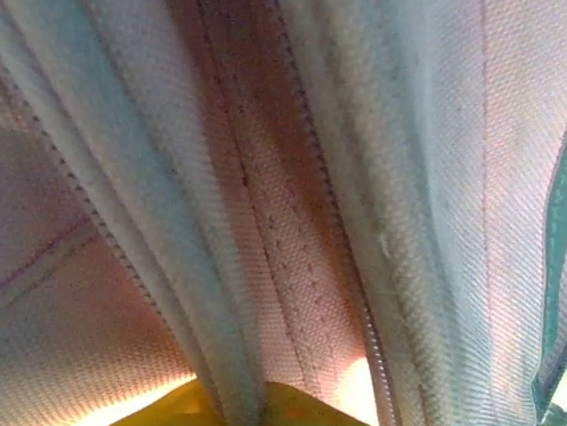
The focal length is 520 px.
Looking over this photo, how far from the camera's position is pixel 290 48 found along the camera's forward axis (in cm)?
7.0

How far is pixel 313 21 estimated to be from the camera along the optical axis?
67 millimetres

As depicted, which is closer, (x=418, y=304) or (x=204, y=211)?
(x=204, y=211)

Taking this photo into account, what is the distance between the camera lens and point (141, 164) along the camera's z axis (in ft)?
0.209

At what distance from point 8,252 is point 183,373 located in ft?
0.119

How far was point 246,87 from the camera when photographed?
0.076 m

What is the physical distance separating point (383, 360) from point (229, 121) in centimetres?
5.3

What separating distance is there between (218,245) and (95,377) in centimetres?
3.4

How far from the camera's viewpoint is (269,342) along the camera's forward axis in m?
0.090

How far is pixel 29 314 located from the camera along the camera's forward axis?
0.245 ft

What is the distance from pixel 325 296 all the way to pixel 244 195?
25mm

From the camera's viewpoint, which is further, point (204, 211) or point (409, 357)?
point (409, 357)

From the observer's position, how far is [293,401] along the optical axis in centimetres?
8.2

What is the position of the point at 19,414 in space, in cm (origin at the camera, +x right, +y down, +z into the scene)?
(-4.1, 3.2, 7.6)

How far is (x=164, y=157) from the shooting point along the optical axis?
65mm

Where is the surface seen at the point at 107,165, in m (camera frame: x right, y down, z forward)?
(-0.022, -0.006, 0.062)

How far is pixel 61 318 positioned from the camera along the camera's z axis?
0.255 ft

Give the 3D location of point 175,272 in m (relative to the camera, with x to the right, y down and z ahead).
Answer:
(-0.015, 0.008, 0.069)

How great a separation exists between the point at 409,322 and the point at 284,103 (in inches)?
1.73

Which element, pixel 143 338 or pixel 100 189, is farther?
pixel 143 338

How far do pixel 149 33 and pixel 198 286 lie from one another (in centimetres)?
3.3
